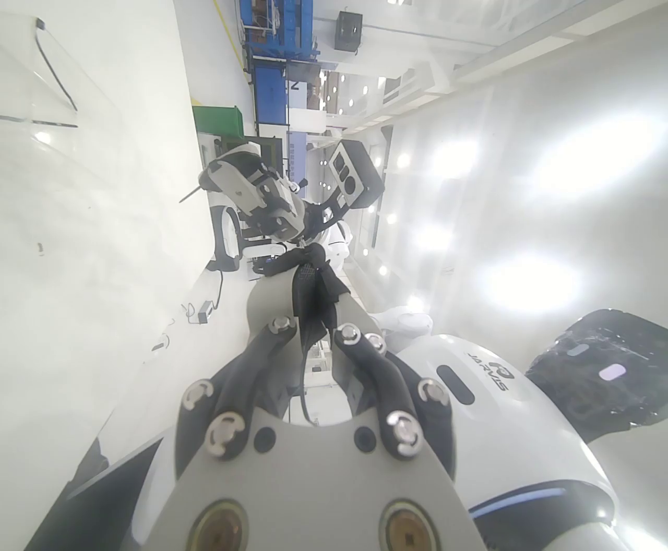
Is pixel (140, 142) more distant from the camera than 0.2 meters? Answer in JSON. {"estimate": true}
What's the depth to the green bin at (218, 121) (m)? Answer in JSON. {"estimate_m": 2.11}
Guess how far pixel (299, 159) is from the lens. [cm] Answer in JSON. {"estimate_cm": 605}
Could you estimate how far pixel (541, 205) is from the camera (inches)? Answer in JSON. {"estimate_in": 146}
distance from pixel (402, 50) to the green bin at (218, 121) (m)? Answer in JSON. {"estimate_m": 4.70}
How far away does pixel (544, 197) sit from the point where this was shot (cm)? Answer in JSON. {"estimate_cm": 367}
